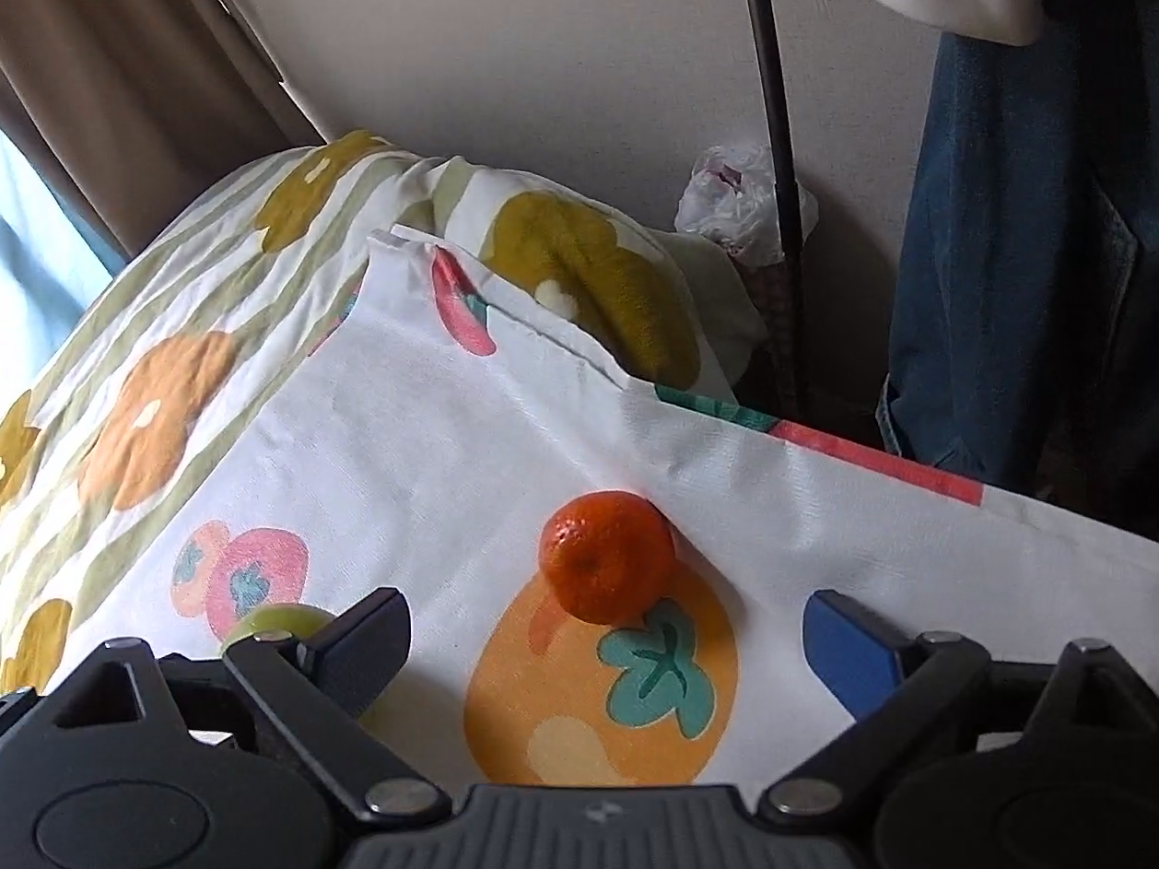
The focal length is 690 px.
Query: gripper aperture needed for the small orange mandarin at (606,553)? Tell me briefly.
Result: Best guess: 3.8 cm.
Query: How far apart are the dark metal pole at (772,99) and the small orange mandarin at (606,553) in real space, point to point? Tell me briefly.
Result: Roughly 38.5 cm in a straight line.
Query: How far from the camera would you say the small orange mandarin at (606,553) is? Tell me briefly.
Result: It's roughly 18.6 cm from the lens.
